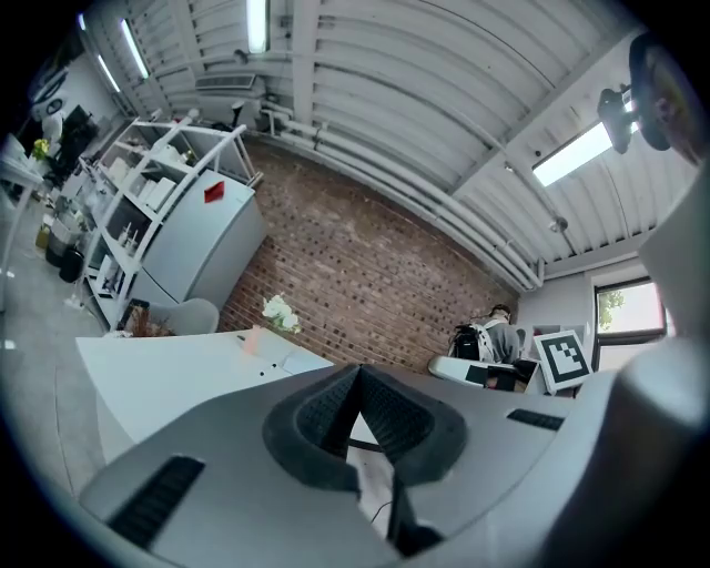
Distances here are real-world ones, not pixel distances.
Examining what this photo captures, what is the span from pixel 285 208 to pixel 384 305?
1.414 meters

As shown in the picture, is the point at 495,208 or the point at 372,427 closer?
the point at 372,427

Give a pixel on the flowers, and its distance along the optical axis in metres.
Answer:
(280,315), 0.662 metres

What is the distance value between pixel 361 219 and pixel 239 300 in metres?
1.444

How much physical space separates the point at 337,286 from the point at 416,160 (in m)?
1.657

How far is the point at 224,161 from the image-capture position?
3.794 ft

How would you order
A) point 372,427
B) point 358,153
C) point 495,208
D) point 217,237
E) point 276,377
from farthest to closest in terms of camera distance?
point 495,208
point 358,153
point 217,237
point 276,377
point 372,427

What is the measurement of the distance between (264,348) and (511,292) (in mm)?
3213

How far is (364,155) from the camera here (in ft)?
4.660

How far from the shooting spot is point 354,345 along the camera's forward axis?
1484 millimetres

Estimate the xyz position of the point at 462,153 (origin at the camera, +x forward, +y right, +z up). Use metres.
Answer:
(1.291, 1.030, 1.279)

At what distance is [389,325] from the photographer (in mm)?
1592

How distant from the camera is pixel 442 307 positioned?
175.5 centimetres

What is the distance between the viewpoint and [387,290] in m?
1.652

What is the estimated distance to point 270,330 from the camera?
1.351 metres

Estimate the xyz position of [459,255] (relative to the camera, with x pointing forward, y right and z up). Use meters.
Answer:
(1.957, 1.286, 0.322)

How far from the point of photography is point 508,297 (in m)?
2.074

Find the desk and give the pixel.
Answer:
[166, 373]

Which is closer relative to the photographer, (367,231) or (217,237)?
(217,237)
